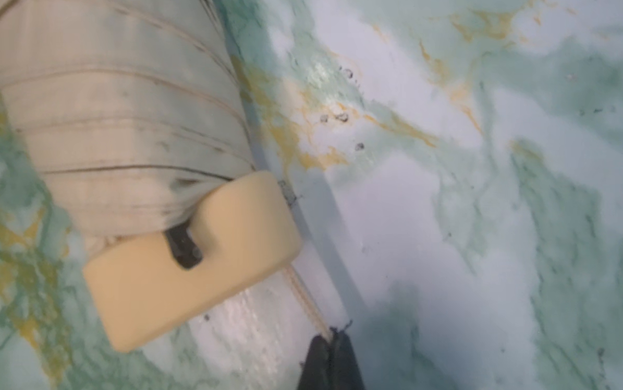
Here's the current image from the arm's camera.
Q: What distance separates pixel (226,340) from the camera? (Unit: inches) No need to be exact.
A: 5 inches
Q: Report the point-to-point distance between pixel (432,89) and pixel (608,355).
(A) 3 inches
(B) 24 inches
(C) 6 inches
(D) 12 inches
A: A
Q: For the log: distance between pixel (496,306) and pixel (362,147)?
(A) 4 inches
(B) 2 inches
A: B
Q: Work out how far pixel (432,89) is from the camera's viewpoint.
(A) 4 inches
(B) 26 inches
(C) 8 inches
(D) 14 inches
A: A
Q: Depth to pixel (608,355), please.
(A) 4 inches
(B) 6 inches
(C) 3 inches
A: A
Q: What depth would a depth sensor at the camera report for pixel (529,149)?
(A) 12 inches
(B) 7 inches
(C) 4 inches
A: C
